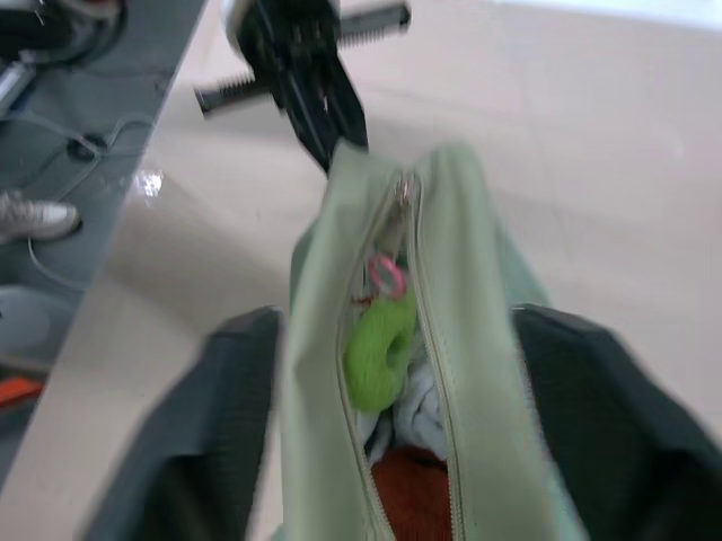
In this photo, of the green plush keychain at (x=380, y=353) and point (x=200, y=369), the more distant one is the green plush keychain at (x=380, y=353).
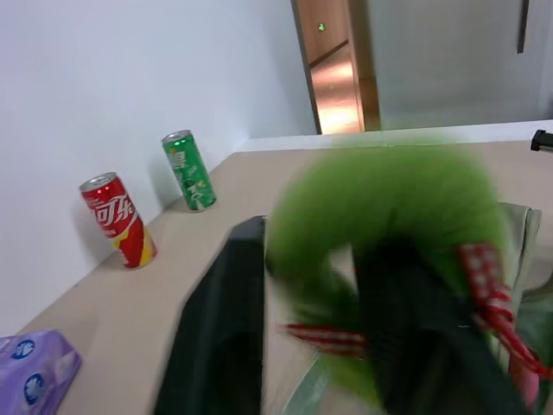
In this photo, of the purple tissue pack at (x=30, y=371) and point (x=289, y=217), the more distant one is the purple tissue pack at (x=30, y=371).
